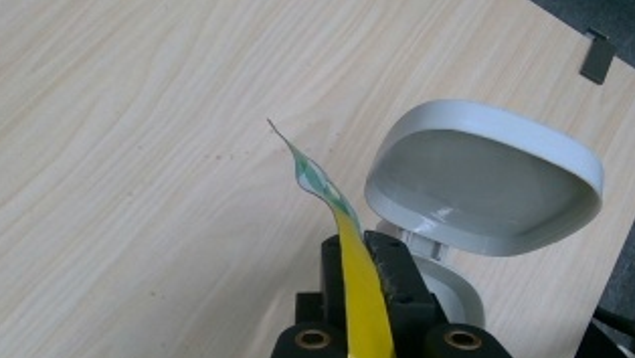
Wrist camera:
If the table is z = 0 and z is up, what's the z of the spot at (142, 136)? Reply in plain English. The spot at (142, 136) is 0.0 centimeters above the table.
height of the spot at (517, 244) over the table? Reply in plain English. Relative to the table, the height of the spot at (517, 244) is 12.3 centimeters.
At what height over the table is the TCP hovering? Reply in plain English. The tool tip's height over the table is 17.5 centimeters.
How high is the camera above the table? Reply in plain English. The camera is 28.3 centimeters above the table.
